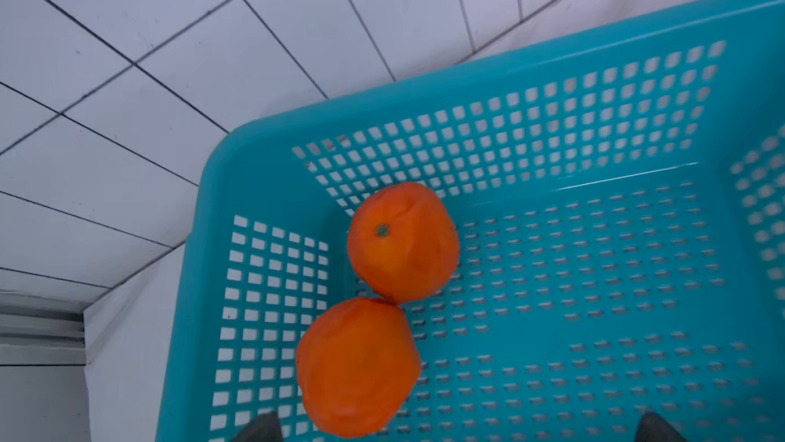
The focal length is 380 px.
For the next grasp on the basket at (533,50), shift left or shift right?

Right, as far as I can tell.

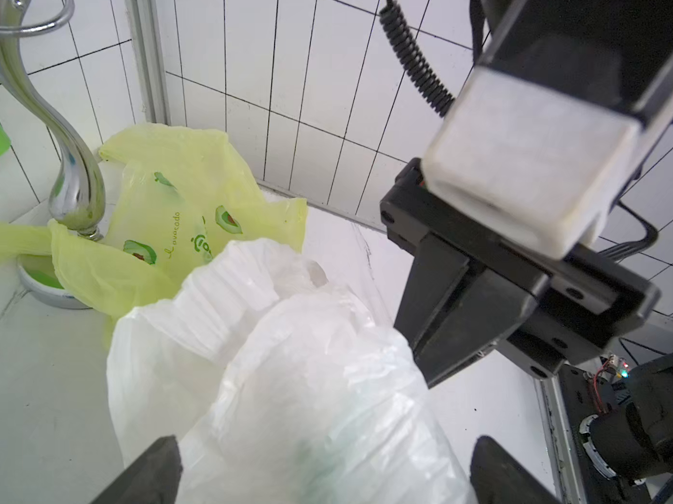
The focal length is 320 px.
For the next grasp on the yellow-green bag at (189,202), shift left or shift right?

Left, as far as I can tell.

